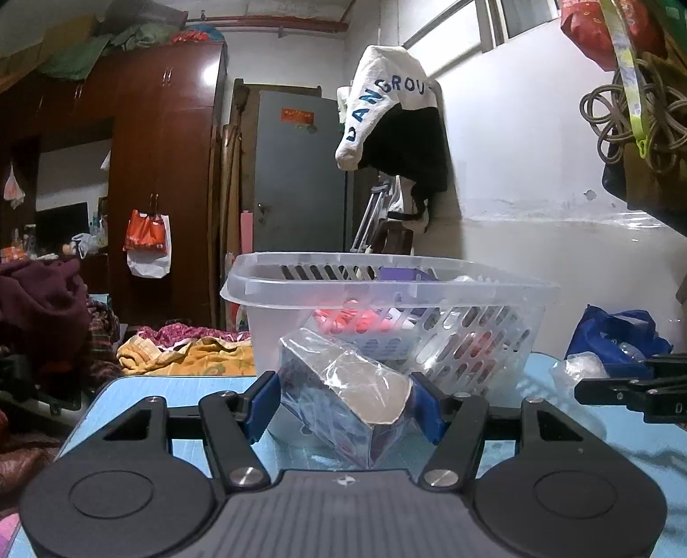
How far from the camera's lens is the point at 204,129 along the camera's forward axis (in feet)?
6.534

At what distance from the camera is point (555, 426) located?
0.076 metres

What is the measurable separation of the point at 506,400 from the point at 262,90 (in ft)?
9.589

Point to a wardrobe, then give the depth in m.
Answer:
(162, 180), 1.961 m

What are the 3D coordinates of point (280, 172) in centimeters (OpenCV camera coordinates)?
(-50.1, -85.6, 251.2)

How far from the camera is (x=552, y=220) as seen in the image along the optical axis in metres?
0.802

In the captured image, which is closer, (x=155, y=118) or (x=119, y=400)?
(x=119, y=400)

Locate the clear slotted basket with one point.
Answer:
[387,299]

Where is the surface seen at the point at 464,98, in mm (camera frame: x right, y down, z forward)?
(492, -752, 1148)

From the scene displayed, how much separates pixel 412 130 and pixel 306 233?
1550 millimetres

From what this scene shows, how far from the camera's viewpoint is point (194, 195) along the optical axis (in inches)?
80.71

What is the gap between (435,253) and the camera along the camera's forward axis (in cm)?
142.9

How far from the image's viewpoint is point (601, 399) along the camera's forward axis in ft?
0.502

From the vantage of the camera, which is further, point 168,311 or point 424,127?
point 168,311

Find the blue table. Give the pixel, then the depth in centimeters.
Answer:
[174,384], 29.5 centimeters

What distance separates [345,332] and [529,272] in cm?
89.9

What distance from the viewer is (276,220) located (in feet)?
8.430

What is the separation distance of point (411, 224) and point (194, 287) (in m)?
1.537

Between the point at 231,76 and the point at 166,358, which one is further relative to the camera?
the point at 231,76

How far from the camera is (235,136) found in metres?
2.458
